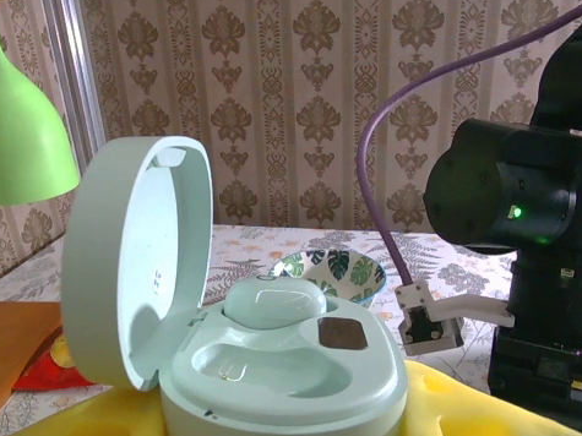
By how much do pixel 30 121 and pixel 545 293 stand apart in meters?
0.397

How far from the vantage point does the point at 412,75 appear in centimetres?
68.6

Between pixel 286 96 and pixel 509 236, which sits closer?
pixel 509 236

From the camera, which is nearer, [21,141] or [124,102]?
[21,141]

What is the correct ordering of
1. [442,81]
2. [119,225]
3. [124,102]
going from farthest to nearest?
[124,102]
[442,81]
[119,225]

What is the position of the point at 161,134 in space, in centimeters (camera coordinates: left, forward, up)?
(21.9, 80.0, 14.1)

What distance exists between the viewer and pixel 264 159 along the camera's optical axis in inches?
30.69

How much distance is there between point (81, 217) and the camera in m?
0.074

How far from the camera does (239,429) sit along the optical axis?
0.066m

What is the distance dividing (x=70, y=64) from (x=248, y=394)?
80.9cm

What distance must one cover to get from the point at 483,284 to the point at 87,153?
0.651 metres

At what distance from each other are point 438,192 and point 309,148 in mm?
486

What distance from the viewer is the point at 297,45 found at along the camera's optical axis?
702mm

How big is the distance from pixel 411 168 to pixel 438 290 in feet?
0.772

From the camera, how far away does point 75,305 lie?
73 mm

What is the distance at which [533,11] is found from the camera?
0.627 m

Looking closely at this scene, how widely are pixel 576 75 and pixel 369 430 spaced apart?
0.942ft

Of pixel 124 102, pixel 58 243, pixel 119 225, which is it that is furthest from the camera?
pixel 124 102

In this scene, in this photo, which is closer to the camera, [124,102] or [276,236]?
[276,236]

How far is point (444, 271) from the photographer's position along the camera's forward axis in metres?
0.609

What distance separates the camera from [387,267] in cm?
62.2

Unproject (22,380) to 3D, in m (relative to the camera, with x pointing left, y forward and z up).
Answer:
(0.252, 0.437, -0.152)

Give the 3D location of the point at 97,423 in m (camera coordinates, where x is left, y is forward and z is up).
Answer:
(0.030, 0.074, -0.032)
